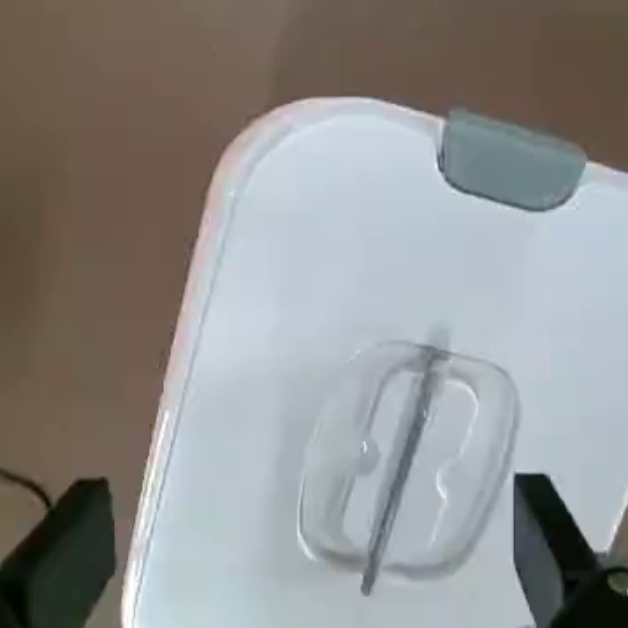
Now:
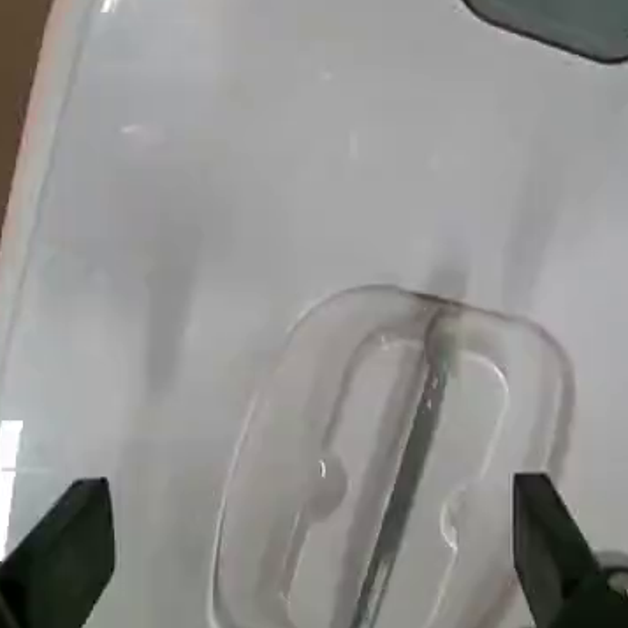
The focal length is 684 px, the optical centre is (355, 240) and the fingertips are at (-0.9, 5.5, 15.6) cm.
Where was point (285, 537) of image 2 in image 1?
[341, 487]
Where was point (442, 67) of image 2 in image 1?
[435, 218]
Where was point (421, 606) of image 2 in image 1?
[424, 533]
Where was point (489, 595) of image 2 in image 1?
[469, 530]
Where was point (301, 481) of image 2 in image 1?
[352, 454]
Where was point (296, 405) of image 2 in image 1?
[349, 409]
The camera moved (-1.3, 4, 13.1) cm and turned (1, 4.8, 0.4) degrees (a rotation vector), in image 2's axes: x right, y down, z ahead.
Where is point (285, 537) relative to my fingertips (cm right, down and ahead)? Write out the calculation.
Match in image 1: (341, 487)
Lens distortion: small
With the camera's turn undone = (341, 487) rotated by (-1, -4.8, -0.4) degrees = (285, 502)
Parallax in y = 502 - 537 = -35 px
Pixels from centre = 502 - 240 = 262 px
Depth = (focal length · move down - pixels from centre · move ahead) / parallax = (684 · 4 - 262 · 13.1) / (-35) = (2736 - 3432.2) / (-35) = -696.2 / (-35) = 19.9 cm
Right of the camera = (x - centre x) · depth / focal length = (285 - 355) · 19.9 / 684 = -2.0 cm
Down from the camera = (y - centre y) · depth / focal length = (537 - 240) · 19.9 / 684 = 8.6 cm
Offset = (right, down, depth) - fingertips = (-2.0, 8.6, 19.9) - (-0.9, 5.5, 15.6) = (-1.1, 3.1, 4.3) cm
If I closed now, would that point be between the fingertips? no
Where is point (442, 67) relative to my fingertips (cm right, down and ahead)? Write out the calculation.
Match in image 1: (435, 218)
Lens distortion: small
With the camera's turn undone = (435, 218) rotated by (-1, -4.8, -0.4) degrees = (377, 230)
Parallax in y = 230 - 67 = 163 px
Pixels from centre = 230 - 240 = -10 px
Depth = (focal length · move down - pixels from centre · move ahead) / parallax = (684 · 4 - (-10) · 13.1) / 163 = (2736 - (-131)) / 163 = 2867 / 163 = 17.6 cm
Right of the camera = (x - centre x) · depth / focal length = (442 - 355) · 17.6 / 684 = 2.2 cm
Down from the camera = (y - centre y) · depth / focal length = (67 - 240) · 17.6 / 684 = -4.5 cm
Offset = (right, down, depth) - fingertips = (2.2, -4.5, 17.6) - (-0.9, 5.5, 15.6) = (3.1, -10.0, 2.0) cm
If I closed now, would that point be between the fingertips? no
